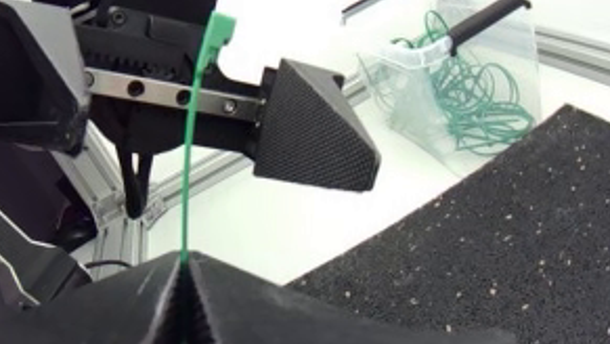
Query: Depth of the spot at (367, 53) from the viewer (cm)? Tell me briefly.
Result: It's 60.5 cm away.
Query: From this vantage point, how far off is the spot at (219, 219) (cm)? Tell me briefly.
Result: About 71.4 cm from the camera.
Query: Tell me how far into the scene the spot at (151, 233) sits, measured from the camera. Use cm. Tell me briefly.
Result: 76.0 cm or so.
